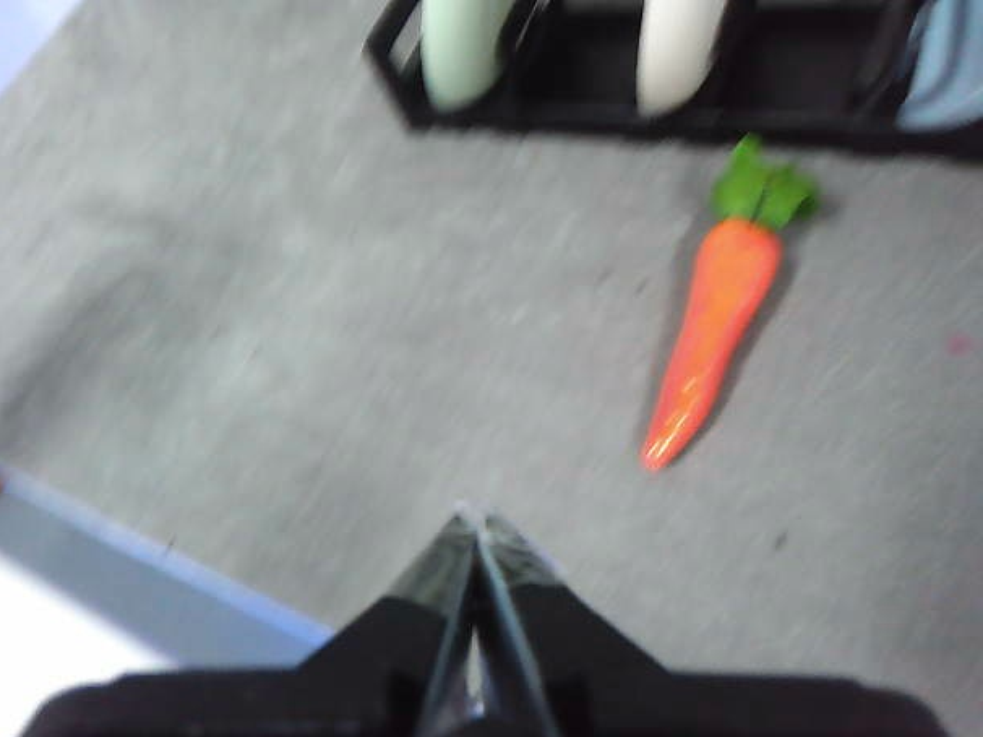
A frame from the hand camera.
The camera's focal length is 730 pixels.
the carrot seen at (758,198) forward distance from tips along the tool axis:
28cm.
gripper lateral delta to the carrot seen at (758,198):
15cm right.
